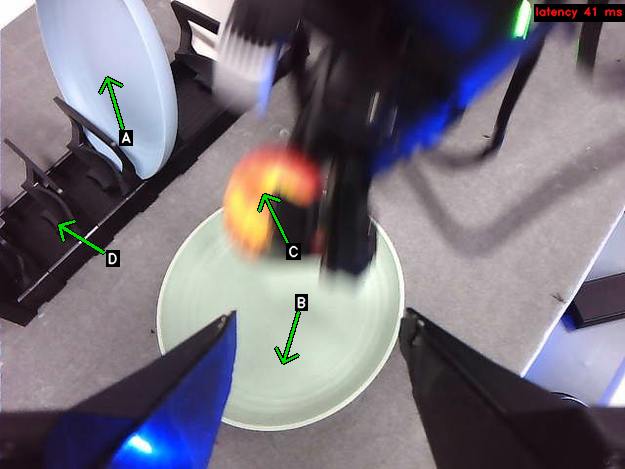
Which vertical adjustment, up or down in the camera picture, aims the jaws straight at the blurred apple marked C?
up
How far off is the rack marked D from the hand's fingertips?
~39.7 cm
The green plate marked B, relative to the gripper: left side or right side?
left
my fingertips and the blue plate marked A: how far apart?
~39.3 cm
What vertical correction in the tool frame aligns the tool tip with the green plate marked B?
down 14.2 cm
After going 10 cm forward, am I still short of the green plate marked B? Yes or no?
yes
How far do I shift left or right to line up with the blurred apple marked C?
left 2.7 cm
